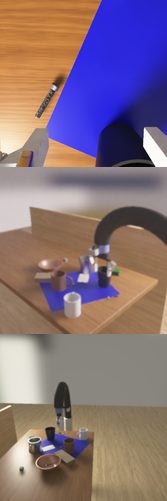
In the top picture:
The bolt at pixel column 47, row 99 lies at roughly 232 mm from the camera.
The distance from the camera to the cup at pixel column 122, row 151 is 168 mm.
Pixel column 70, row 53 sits 226 mm from the camera.
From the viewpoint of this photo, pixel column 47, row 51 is 226 mm away.
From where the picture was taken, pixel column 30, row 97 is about 242 mm away.
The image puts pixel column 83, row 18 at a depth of 216 mm.
